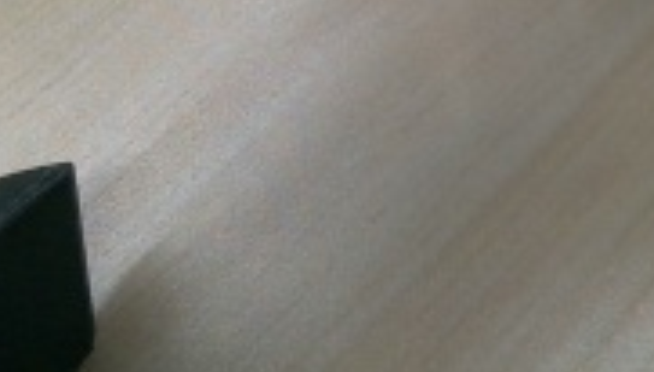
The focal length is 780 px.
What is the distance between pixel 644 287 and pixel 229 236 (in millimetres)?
54

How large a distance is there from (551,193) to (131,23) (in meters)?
0.066

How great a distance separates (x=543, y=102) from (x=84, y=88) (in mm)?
66

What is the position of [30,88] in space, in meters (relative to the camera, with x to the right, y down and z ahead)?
(-0.042, -0.014, 0.116)

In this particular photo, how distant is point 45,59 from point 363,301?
0.194ft

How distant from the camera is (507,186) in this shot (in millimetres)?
105

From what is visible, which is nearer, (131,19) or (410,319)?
(410,319)

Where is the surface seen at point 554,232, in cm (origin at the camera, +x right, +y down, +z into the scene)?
(3.0, 0.6, 10.2)

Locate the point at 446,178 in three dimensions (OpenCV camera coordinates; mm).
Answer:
(16, -1, 106)

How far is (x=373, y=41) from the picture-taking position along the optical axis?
0.115 metres

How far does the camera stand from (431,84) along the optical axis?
0.365 ft

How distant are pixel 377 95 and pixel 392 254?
24 mm

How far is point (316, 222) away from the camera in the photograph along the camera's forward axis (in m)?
0.105

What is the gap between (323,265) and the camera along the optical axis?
0.102 m

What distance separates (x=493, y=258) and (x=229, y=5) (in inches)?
2.15

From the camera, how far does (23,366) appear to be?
7.9cm

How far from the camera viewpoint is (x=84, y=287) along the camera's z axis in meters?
0.092

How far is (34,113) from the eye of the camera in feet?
0.374

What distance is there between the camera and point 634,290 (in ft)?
0.322
